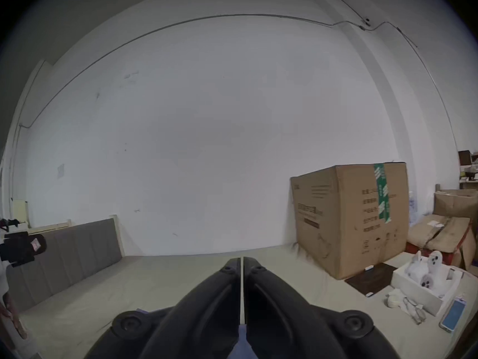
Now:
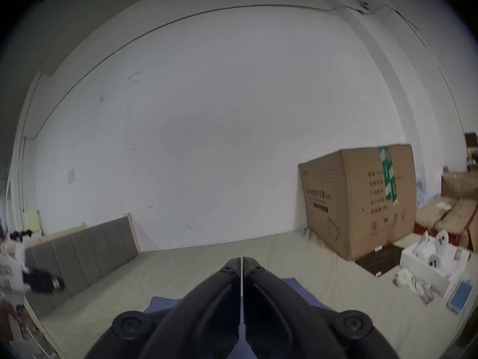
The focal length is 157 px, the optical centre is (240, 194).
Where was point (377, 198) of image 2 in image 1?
[370, 217]
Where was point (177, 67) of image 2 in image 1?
[178, 70]
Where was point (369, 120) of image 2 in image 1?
[364, 137]
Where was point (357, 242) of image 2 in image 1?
[348, 260]
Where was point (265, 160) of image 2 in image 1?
[258, 172]
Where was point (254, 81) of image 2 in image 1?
[253, 91]
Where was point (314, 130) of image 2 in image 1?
[309, 144]
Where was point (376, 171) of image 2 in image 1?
[370, 189]
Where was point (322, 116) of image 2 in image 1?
[318, 131]
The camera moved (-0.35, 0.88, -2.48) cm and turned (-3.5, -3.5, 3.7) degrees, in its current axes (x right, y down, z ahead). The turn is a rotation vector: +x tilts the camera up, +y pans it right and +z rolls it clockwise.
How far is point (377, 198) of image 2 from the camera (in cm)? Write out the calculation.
Same point in image 1: (370, 217)
Lens distortion: too large to triangulate
Depth: about 52.6 cm
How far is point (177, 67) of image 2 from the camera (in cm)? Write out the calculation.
Same point in image 1: (178, 70)
Lens distortion: too large to triangulate
Depth: about 112.5 cm
